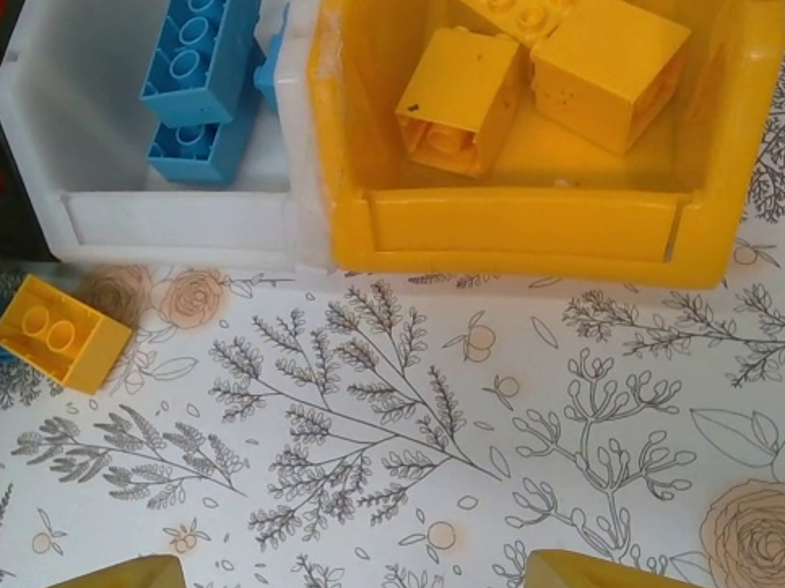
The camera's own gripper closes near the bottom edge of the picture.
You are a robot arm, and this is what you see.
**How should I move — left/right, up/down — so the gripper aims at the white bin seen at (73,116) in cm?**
left by 10.6, then up by 4.8

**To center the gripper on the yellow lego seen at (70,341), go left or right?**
left

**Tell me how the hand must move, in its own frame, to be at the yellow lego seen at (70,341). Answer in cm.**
left by 10.9, then down by 3.4, then forward by 15.7

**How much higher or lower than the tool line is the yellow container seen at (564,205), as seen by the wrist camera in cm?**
up by 3.0

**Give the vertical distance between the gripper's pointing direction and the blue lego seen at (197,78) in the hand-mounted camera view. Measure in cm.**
up by 6.1

